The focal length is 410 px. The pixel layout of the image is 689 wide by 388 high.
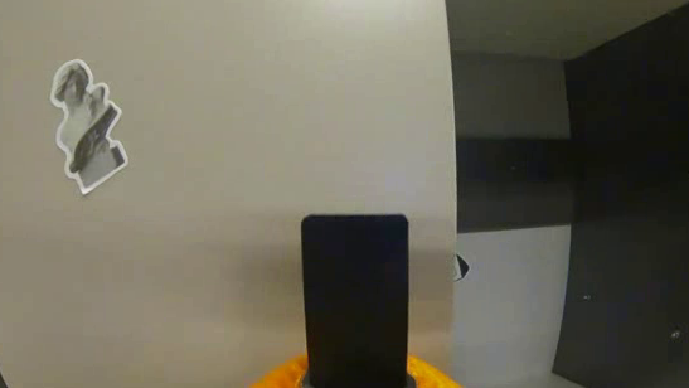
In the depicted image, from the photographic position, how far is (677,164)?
0.833 feet

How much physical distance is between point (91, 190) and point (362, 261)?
0.121m

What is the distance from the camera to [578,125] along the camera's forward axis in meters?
0.410

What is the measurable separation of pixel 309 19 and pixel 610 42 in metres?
0.354

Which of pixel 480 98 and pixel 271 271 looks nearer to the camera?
pixel 271 271

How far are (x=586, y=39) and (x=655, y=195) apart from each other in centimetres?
20.1

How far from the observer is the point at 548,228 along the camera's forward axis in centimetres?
45.9

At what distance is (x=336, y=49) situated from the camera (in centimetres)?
15.3

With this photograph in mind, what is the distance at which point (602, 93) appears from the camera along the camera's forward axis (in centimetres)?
35.6

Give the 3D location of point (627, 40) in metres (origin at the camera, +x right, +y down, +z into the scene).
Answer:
(0.277, -0.168, 0.296)

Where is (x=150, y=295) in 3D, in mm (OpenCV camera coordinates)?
(-82, 49, 152)

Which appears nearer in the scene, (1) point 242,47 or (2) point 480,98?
(1) point 242,47

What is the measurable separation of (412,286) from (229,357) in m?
0.085

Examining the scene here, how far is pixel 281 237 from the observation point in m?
0.154

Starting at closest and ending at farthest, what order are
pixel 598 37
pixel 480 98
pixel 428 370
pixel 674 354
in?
1. pixel 428 370
2. pixel 674 354
3. pixel 598 37
4. pixel 480 98

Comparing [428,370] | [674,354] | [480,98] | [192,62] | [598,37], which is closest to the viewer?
[428,370]

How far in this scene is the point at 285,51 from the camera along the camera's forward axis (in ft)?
0.499

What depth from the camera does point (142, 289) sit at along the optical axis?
152 millimetres

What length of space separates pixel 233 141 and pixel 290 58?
0.044 m

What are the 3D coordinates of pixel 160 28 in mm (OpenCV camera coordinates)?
(-81, -81, 149)

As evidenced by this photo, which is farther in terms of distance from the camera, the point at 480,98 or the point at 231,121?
the point at 480,98

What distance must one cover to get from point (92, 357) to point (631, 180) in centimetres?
44.7

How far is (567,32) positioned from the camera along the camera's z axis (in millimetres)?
336
